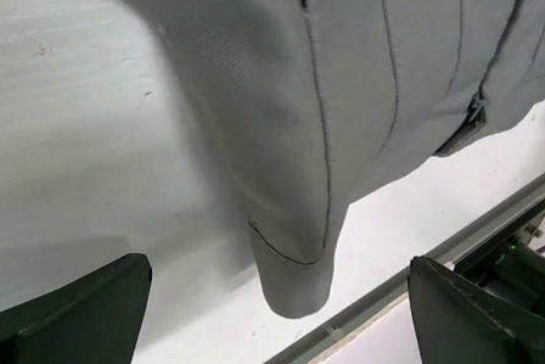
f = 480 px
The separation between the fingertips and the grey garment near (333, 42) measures 6.9 cm.
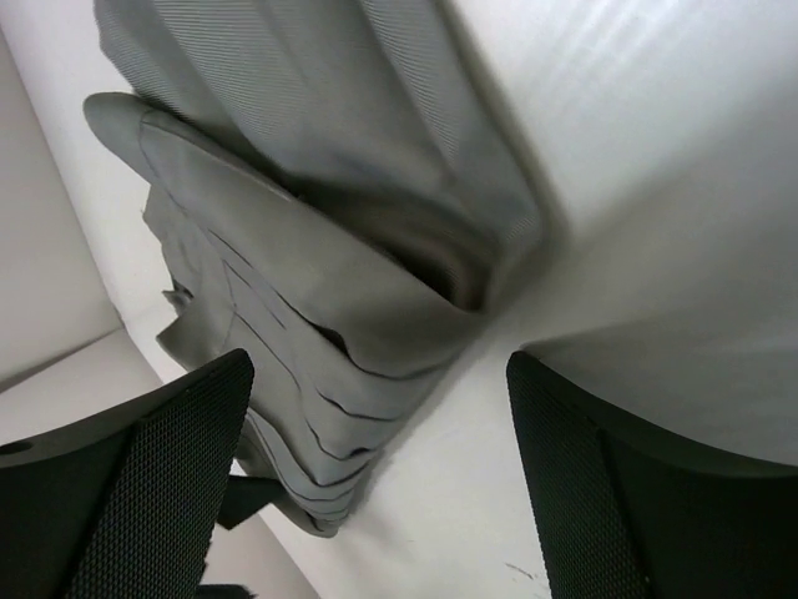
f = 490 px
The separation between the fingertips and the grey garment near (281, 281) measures 4.5 cm.
